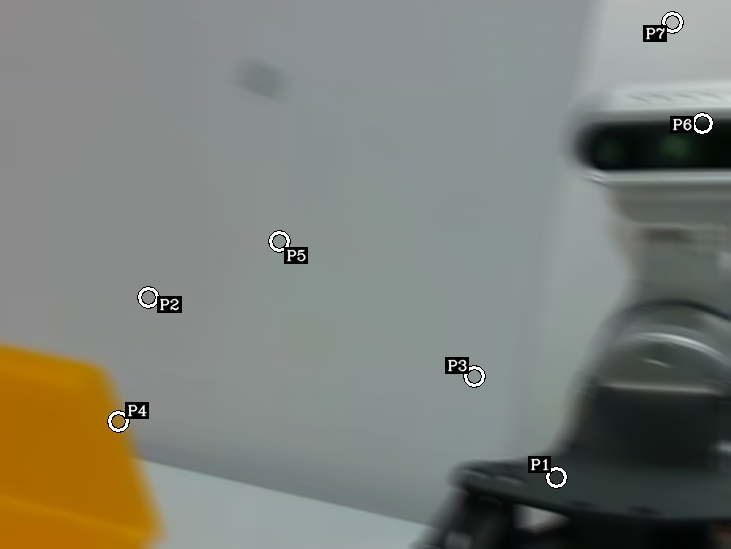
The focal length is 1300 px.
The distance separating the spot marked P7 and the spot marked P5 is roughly 186.2 cm.
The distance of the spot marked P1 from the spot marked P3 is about 43.2 cm.
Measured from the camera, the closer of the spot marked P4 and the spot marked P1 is the spot marked P1.
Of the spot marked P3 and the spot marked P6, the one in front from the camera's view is the spot marked P6.
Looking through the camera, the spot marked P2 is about 87.3 cm away.
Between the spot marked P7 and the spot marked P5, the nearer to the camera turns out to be the spot marked P5.
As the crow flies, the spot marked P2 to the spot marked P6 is 53.1 cm.
